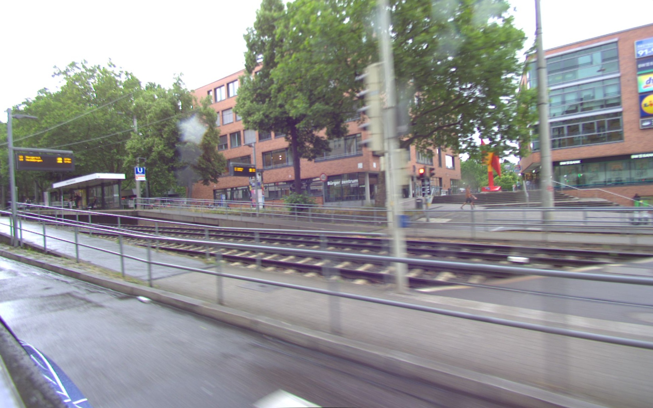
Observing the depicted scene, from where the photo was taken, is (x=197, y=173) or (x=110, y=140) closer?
(x=197, y=173)

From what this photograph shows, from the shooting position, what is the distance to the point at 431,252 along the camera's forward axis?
957 centimetres

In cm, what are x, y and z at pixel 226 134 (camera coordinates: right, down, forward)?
(-1267, -889, 4521)

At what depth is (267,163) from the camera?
161 ft

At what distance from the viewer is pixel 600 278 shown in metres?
6.04

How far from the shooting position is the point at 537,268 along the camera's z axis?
7.26 metres

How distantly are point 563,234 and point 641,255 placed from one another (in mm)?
3392

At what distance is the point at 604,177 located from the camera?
34.4 meters

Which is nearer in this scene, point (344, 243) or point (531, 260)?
point (531, 260)

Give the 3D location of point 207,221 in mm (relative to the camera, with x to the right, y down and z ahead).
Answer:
(-6658, 1038, 19868)

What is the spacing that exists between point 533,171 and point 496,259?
149 feet

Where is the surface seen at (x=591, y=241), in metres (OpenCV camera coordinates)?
(7.74, 1.08, 9.72)

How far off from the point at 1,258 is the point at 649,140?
1769 inches

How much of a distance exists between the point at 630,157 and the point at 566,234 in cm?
3076

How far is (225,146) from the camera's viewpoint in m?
47.7

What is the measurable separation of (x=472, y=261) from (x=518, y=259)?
3.25 ft

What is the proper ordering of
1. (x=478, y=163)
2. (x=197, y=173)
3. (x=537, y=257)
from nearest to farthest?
(x=537, y=257)
(x=478, y=163)
(x=197, y=173)

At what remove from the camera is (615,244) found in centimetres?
912

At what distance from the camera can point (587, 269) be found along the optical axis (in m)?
6.60

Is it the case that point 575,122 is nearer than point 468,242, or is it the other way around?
point 468,242

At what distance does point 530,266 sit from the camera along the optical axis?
747cm

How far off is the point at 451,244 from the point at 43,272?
1104cm

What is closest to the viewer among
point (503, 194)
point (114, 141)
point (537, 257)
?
point (537, 257)
